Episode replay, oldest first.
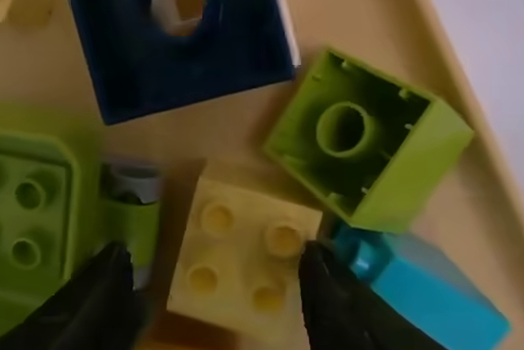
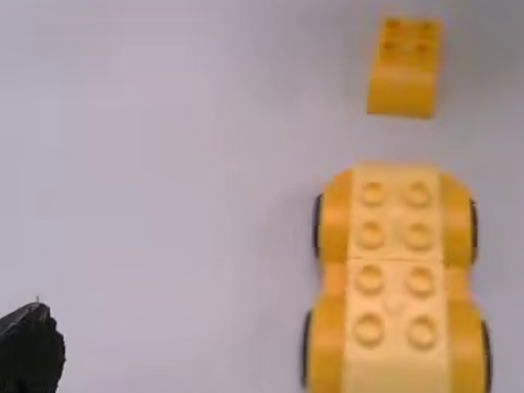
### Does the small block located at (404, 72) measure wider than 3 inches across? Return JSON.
{"value": false}

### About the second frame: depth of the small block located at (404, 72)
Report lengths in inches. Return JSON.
{"value_in": 10}

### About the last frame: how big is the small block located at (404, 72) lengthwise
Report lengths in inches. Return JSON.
{"value_in": 2}

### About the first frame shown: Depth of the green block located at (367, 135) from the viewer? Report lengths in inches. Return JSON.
{"value_in": 4}

